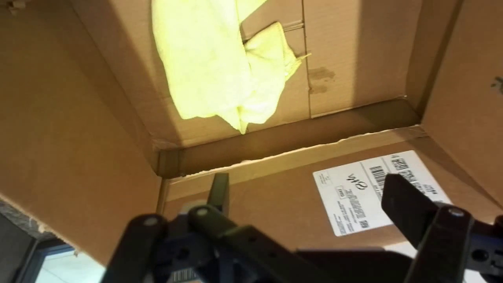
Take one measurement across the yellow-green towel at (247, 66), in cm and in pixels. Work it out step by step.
True size ≈ 19.5 cm
Edges: (164, 66), (298, 66)
Size in pixels = 298 − 164 = 134 px
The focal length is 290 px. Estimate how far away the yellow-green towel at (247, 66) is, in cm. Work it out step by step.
Distance from the camera = focal length × true size / size in pixels = 290 × 19.5 / 134 = 42.2 cm
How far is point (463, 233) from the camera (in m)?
0.10
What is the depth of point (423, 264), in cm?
7.9
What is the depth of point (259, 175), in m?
0.44
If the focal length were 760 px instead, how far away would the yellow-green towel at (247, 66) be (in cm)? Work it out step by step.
Distance from the camera = focal length × true size / size in pixels = 760 × 19.5 / 134 = 110.6 cm
